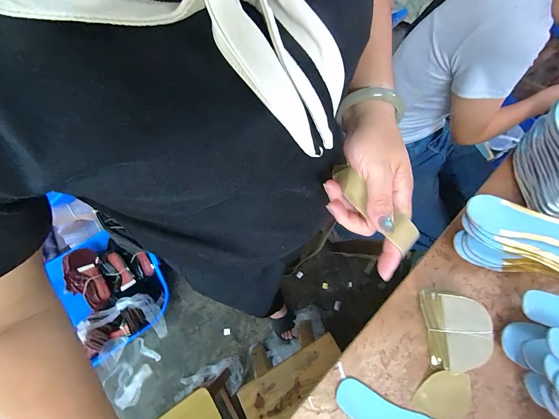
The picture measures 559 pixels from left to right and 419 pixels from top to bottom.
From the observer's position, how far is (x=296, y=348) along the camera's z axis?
1.10 m

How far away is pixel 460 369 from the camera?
1.486 ft

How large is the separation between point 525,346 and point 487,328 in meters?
0.12

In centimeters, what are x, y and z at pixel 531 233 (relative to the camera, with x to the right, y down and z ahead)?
(52.8, 5.0, 53.6)

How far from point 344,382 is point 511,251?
1.455 feet

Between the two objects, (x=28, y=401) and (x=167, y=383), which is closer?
(x=28, y=401)

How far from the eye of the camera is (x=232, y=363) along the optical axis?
3.758ft

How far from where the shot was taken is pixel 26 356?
9.85 inches

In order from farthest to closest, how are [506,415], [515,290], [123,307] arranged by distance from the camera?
[123,307] > [515,290] > [506,415]

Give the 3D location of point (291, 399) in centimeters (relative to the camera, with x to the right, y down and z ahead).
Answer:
(3.5, 54.9, 73.4)

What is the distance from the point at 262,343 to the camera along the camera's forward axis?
116.1cm

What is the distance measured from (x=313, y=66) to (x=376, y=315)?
550 mm

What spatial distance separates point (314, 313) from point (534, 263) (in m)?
0.81

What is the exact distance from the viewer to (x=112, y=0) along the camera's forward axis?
0.11 m

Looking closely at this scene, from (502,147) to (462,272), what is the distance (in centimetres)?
113.5

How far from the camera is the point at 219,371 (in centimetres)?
112.0

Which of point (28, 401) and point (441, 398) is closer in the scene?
point (28, 401)

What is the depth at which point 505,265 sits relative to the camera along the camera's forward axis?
0.56m

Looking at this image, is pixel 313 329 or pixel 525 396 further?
pixel 313 329

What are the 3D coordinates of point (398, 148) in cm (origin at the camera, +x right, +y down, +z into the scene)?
(10.5, -5.4, 22.7)

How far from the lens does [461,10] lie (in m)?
0.50

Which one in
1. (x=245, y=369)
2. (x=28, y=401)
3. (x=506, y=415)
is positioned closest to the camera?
(x=28, y=401)

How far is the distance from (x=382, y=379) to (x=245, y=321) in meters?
0.83
